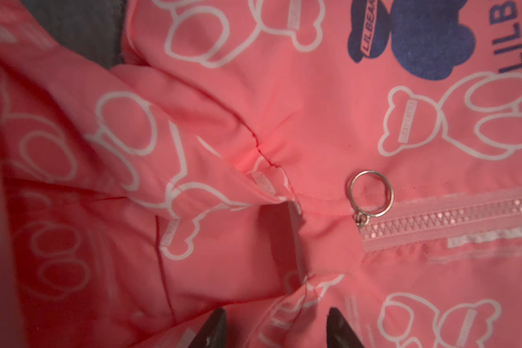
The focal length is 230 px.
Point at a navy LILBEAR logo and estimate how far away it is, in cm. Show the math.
Position in the image: (433, 43)
Endpoints: (349, 35), (474, 35)
Size in pixels = 474 − 349 = 125 px
Actual size ≈ 5.8 cm
Depth = focal length × actual size / size in pixels = 230 × 5.8 / 125 = 10.7 cm
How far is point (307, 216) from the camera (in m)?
0.103
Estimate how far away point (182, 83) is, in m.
0.094
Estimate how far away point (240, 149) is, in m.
0.097
